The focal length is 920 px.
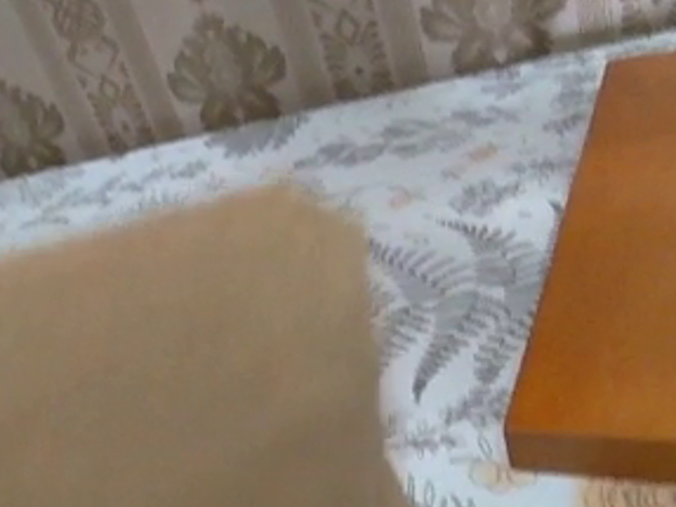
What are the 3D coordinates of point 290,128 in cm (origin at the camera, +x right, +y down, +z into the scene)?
(-2.6, -6.4, 49.5)

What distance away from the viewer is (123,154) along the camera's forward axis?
53.2 centimetres

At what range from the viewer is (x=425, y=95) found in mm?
479

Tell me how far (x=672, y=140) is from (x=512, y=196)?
2.38 inches

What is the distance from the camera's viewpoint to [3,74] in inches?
21.02

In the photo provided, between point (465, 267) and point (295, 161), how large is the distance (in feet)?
0.45

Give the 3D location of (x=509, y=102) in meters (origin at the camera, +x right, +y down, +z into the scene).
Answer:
(0.076, -0.067, 0.450)

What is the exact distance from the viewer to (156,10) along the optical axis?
1.644 feet

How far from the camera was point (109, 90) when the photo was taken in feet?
1.74

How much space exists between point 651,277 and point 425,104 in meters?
0.20

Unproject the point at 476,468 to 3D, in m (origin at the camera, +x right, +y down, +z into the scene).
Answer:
(0.041, 0.064, 0.277)

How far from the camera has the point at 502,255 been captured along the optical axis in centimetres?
35.8

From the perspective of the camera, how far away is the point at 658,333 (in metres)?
0.28

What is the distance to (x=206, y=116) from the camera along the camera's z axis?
534 mm

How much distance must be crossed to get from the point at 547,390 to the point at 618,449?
26 millimetres

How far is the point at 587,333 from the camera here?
0.29 metres

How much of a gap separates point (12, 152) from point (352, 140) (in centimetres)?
23.2

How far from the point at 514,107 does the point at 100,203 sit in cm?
21.4
